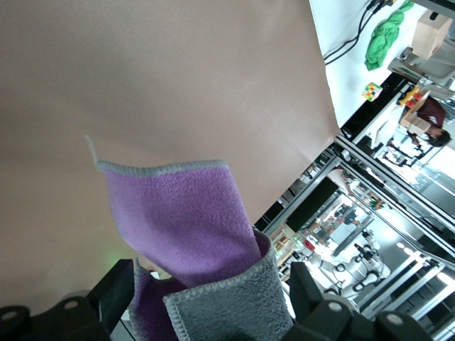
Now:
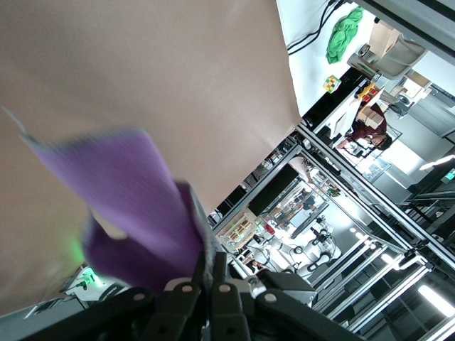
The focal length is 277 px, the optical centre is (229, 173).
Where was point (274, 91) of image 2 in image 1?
[311, 103]
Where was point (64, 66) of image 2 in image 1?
[104, 92]
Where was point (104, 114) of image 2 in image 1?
[142, 135]
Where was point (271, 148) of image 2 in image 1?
[309, 162]
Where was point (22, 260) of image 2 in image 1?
[68, 280]
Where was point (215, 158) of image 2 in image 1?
[251, 175]
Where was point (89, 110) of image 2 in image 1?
[128, 133]
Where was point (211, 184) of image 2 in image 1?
[248, 201]
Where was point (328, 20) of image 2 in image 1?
[366, 25]
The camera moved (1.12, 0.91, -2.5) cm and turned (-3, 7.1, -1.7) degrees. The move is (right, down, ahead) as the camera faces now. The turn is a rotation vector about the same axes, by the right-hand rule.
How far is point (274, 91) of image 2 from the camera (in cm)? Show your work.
In image 1: (311, 103)
Lens distortion: small
With the camera's turn undone = (311, 103) rotated by (3, -7.1, 1.7) degrees = (278, 92)
Parallax in x = 278 − 274 = 4 px, too small to triangulate
Depth by eye ≈ 104.3 cm
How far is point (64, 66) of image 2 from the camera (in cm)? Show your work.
In image 1: (104, 92)
Lens distortion: small
With the camera's turn undone = (104, 92) rotated by (3, -7.1, 1.7) degrees = (60, 65)
Parallax in x = 60 − 64 = -4 px, too small to triangulate
Depth by eye ≈ 42.3 cm
